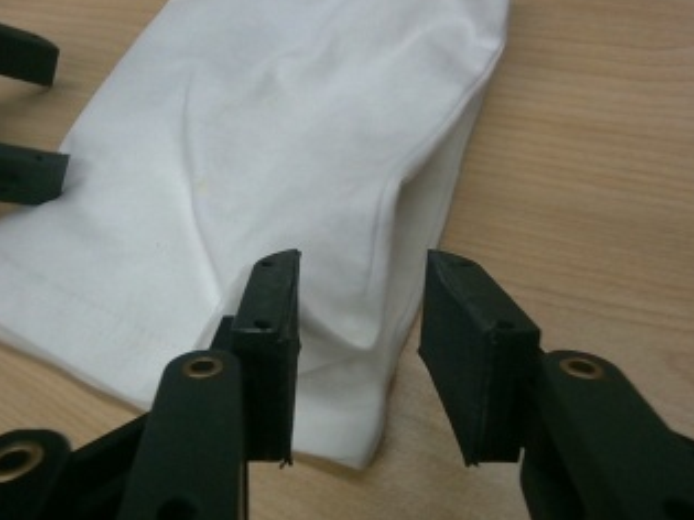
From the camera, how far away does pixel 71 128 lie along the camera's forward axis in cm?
20.3

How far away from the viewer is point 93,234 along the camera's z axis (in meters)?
0.172

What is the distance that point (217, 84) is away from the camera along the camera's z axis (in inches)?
7.49

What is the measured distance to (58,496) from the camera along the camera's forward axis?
5.0 cm

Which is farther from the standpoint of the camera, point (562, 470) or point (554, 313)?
point (554, 313)

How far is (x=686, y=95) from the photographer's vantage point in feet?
0.579

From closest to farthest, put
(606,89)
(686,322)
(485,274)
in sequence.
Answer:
(485,274), (686,322), (606,89)

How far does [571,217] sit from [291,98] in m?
0.107

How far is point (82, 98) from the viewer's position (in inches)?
9.24

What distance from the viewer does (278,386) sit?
0.238 ft

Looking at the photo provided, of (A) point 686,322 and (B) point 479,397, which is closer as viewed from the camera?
(B) point 479,397

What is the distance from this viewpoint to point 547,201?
162mm

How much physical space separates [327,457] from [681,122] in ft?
0.534

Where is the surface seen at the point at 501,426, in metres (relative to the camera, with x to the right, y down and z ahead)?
(0.024, 0.026, 0.076)

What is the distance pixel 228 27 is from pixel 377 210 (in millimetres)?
124

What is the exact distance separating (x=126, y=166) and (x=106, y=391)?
0.087 m

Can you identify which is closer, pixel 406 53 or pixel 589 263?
pixel 589 263

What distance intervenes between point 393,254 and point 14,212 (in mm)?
152

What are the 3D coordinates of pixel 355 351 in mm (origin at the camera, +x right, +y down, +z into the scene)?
(2, 26, 137)

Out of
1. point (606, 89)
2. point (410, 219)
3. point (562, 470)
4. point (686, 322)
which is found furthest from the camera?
point (606, 89)

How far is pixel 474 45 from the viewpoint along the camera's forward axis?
0.182 meters

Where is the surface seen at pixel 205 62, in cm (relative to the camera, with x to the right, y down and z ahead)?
(-6.0, -8.3, 19.8)
